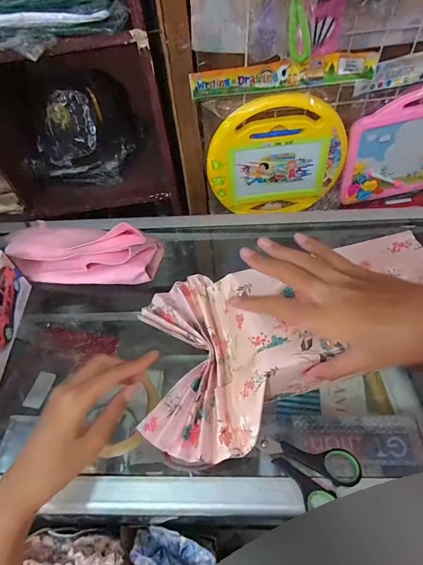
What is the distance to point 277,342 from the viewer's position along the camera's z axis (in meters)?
0.300

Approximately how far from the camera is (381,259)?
346mm

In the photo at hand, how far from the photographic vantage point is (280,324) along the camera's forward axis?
0.307 metres

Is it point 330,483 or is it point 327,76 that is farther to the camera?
point 327,76

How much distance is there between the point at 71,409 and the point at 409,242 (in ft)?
1.181

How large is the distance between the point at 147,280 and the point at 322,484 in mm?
309

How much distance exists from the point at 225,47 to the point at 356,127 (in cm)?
29.0

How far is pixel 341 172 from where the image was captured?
0.731 m

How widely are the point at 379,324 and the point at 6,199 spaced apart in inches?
32.61

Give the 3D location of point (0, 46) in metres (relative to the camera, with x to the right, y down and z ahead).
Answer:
(-0.321, -0.359, 0.516)

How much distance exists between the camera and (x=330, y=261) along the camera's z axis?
27.8 centimetres

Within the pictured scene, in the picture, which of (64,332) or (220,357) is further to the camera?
(64,332)

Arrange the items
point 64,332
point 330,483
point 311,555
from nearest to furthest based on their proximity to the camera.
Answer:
point 330,483 < point 311,555 < point 64,332

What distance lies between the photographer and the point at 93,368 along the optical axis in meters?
0.300

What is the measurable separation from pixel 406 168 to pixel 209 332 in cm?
67.3

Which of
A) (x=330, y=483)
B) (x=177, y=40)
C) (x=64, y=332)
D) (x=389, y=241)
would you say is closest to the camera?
(x=330, y=483)

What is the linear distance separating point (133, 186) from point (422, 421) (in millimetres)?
729

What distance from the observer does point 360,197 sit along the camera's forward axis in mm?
785

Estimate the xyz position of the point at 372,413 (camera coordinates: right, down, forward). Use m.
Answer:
(0.265, 0.216, 0.560)

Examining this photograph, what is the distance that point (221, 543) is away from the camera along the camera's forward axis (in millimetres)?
880

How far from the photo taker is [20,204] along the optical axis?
2.536 feet

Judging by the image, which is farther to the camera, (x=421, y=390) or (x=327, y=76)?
(x=327, y=76)

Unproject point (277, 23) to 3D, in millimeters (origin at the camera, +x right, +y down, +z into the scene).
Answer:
(98, -383, 502)
